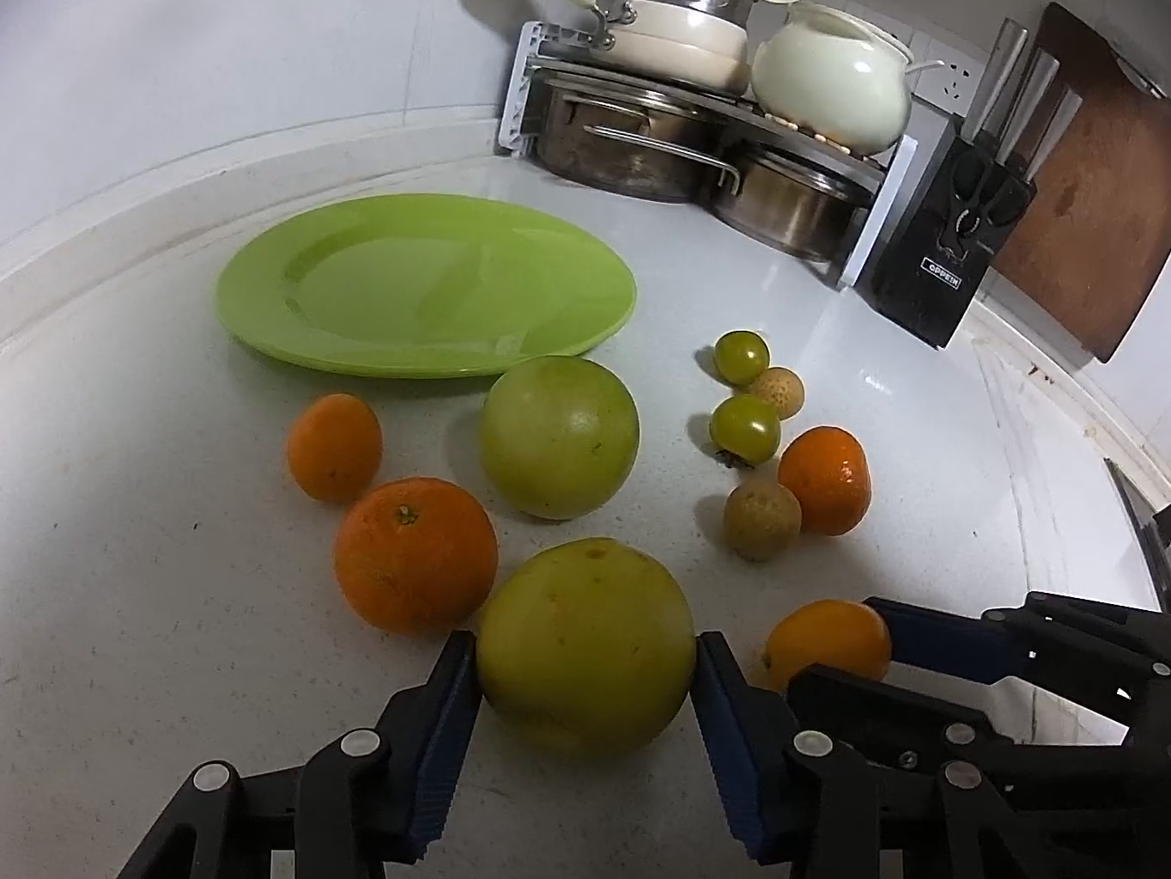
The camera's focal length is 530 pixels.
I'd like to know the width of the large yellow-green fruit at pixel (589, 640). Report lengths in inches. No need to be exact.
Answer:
2 inches
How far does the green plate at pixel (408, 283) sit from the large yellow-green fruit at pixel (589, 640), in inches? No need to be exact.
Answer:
9 inches
